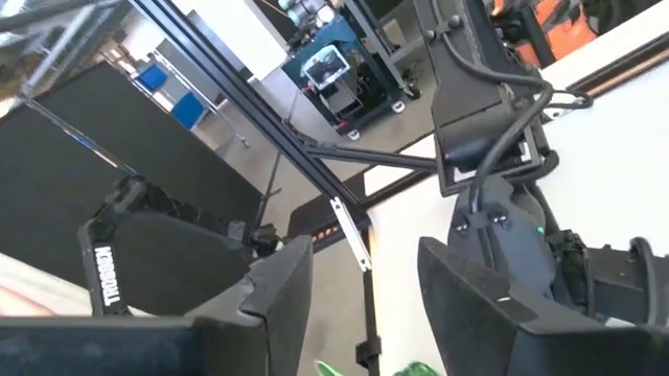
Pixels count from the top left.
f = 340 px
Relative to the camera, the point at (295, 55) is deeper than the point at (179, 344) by 2.48 meters.
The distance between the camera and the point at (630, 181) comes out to 0.44 meters.
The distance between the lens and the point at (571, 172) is 0.50 meters.
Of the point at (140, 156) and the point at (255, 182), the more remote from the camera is the point at (255, 182).
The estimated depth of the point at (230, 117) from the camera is 3.81 meters.
